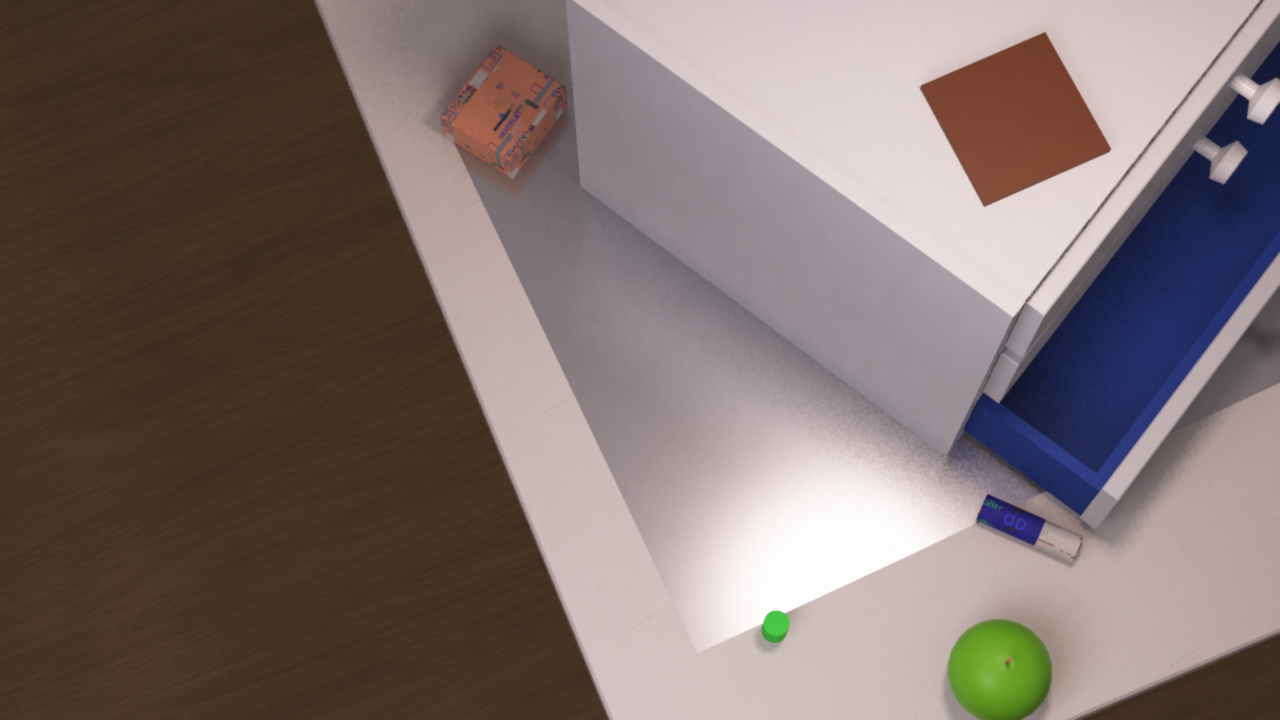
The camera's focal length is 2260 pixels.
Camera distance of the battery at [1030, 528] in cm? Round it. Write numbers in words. one hundred forty-two centimetres
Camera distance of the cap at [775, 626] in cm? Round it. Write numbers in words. one hundred thirty-nine centimetres
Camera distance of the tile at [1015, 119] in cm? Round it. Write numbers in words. one hundred twenty-one centimetres
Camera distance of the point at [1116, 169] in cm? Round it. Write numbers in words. one hundred twenty-one centimetres
